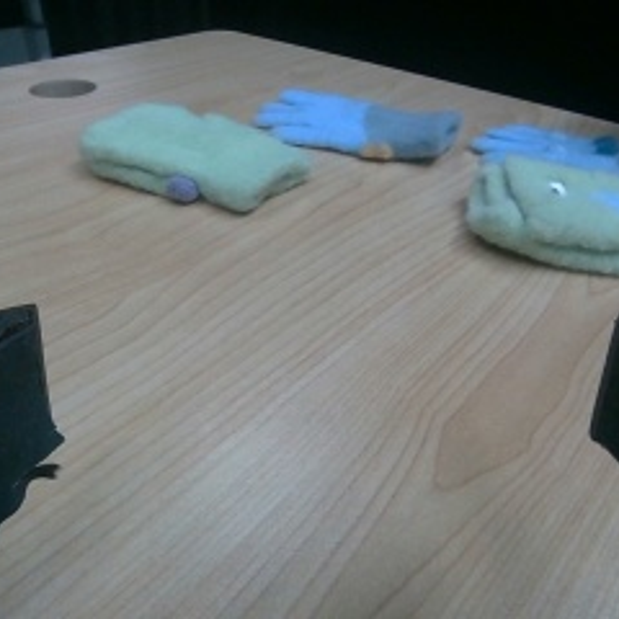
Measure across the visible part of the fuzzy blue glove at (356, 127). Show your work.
Actual span ≈ 12.7 cm
Edges: (259, 113), (453, 141)
Span in pixels = √((453 − 259)² + (141 − 113)²) = 196 px
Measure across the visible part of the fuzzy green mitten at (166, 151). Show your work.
Actual span ≈ 11.7 cm
Edges: (84, 134), (304, 181)
Span in pixels = √((304 − 84)² + (181 − 134)²) = 225 px
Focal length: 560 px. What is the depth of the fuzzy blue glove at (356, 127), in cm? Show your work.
Depth = focal length × actual span ÷ span in pixels = 560 × 12.7 ÷ 196 = 36.3 cm
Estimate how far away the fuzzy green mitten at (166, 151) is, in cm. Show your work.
Depth = focal length × actual span ÷ span in pixels = 560 × 11.7 ÷ 225 = 29.1 cm
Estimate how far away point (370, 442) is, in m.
0.16
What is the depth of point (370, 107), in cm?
37.2
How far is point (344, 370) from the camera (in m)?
0.19
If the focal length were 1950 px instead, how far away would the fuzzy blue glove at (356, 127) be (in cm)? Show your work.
Depth = focal length × actual span ÷ span in pixels = 1950 × 12.7 ÷ 196 = 126.4 cm
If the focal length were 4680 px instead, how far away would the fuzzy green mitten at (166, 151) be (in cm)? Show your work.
Depth = focal length × actual span ÷ span in pixels = 4680 × 11.7 ÷ 225 = 243.4 cm
